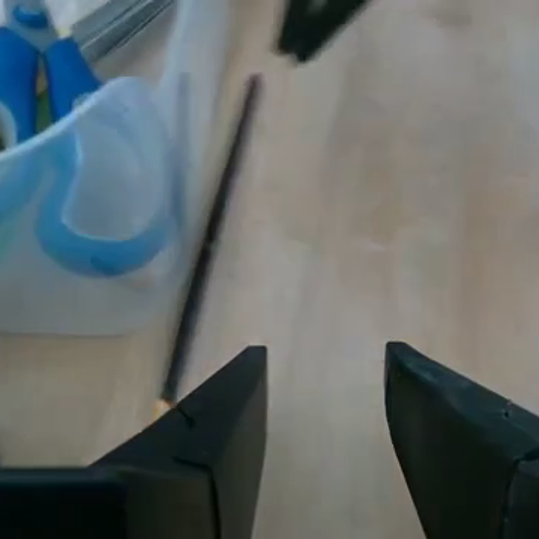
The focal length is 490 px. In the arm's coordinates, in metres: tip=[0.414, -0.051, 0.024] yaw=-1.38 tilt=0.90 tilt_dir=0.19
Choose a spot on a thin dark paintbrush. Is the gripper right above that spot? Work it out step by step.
Thin dark paintbrush: pixel (213, 225)
Going straight down, the gripper lands at: (313, 404)
Offset right in the picture ≈ -0.033 m
Offset up in the picture ≈ 0.062 m
Picture right, in the arm's axes = (cos(yaw), sin(yaw)) = (cos(-1.38), sin(-1.38)) = (0.190, -0.982)
Picture up, in the arm's axes = (-sin(yaw), cos(yaw)) = (0.982, 0.190)
Move = offset right · picture right + offset up · picture up = -0.033 · (0.190, -0.982) + 0.062 · (0.982, 0.190) = (0.055, 0.044) m
Goal = tip + move = (0.414, -0.051) + (0.055, 0.044) = (0.469, -0.007) m
Length of the move = √(0.055² + 0.044²) = 0.070 m
Lined up (within 0.02 m)? 0.070 ≥ 0.02, so no
